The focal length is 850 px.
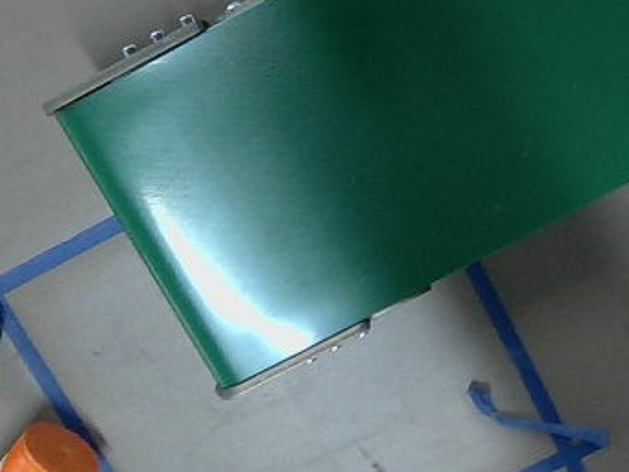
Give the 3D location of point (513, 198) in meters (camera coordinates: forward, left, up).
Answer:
(0.384, -0.091, 0.017)

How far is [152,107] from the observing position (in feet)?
1.25

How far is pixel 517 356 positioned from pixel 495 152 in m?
0.15

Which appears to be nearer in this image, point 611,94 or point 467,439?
point 611,94

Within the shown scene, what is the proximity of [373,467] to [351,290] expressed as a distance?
0.488 feet

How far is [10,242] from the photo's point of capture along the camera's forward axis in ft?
1.55

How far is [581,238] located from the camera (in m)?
0.46

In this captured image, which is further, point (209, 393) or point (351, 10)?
point (209, 393)

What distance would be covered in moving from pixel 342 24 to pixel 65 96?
0.411ft

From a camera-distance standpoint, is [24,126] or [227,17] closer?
[227,17]

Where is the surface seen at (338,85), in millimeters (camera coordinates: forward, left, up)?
(375, -11, 67)

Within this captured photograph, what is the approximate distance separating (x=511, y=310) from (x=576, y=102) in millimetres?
143

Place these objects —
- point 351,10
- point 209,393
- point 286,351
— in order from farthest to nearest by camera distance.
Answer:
point 209,393, point 286,351, point 351,10

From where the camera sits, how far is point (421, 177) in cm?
38.3

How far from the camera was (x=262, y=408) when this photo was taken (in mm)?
490

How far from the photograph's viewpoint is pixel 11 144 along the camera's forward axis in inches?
18.06

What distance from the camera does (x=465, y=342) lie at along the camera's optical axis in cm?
47.8

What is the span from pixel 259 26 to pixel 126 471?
10.72 inches

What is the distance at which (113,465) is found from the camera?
500mm

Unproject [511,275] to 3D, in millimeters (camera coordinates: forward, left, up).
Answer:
(468, -109, -22)

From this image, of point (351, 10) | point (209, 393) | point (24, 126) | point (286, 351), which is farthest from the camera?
point (209, 393)

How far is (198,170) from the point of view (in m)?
0.39

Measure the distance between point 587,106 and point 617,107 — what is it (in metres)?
0.01
